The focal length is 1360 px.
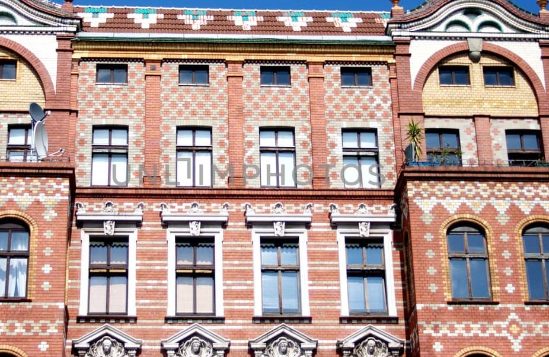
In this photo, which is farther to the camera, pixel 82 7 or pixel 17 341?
pixel 82 7

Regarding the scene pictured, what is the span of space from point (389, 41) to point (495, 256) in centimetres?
885

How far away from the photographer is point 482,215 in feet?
135

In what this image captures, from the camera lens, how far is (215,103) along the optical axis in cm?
4421

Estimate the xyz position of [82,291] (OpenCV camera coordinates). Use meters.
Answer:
(-5.75, 3.39, 40.63)

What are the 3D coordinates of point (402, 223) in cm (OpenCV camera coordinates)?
(394, 138, 4191)

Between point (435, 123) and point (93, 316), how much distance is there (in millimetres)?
12827

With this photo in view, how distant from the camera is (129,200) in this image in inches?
1657

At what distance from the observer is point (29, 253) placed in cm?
3959

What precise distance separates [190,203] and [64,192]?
13.4 ft

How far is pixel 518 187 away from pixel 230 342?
32.5ft

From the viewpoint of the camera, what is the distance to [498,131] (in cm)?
4437

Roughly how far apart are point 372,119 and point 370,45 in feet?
8.94

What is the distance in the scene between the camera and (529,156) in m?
44.2

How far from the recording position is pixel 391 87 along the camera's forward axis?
44886mm

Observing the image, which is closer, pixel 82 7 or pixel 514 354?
pixel 514 354

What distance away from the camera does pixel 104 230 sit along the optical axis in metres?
41.6

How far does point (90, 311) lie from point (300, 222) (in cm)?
698

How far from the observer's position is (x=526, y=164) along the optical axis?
144 ft

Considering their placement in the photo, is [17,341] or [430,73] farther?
[430,73]

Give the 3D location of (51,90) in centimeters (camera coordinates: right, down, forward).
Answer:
(-715, -282, 4360)
